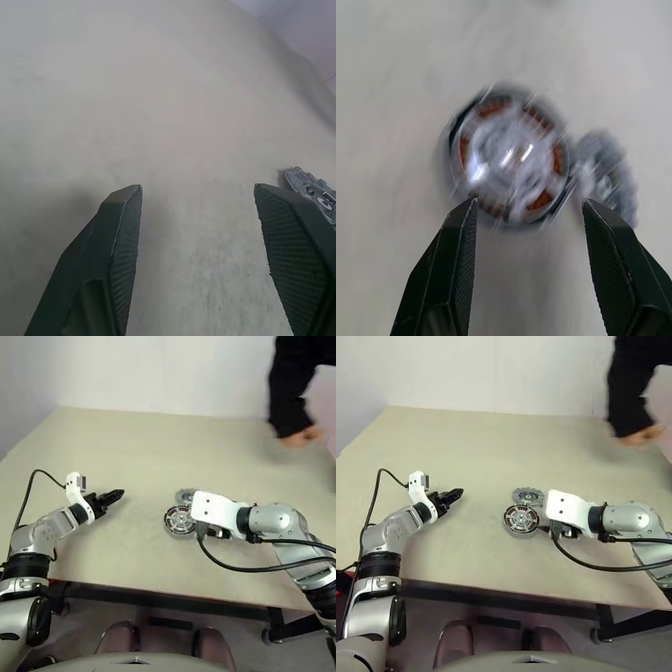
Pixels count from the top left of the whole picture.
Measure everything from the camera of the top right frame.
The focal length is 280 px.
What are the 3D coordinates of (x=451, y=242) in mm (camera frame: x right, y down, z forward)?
(-15, 20, 76)

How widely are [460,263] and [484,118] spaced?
101 millimetres

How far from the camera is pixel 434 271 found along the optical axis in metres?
0.068

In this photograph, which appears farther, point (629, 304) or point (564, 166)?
point (564, 166)

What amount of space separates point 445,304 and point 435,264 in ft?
0.039

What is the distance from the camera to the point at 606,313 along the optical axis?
7.9 cm

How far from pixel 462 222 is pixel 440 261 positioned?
1.6 centimetres

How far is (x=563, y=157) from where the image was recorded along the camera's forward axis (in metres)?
0.171

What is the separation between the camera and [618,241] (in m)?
0.075

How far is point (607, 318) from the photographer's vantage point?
7.9 centimetres

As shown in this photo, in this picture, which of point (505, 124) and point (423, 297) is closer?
point (423, 297)

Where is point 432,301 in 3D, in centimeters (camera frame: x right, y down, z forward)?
(-1.6, 3.0, 6.1)

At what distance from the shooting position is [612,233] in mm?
78

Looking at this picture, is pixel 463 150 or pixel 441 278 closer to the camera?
pixel 441 278

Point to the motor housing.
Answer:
(510, 161)

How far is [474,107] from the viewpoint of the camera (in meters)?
0.161

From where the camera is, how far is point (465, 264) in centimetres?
7.7
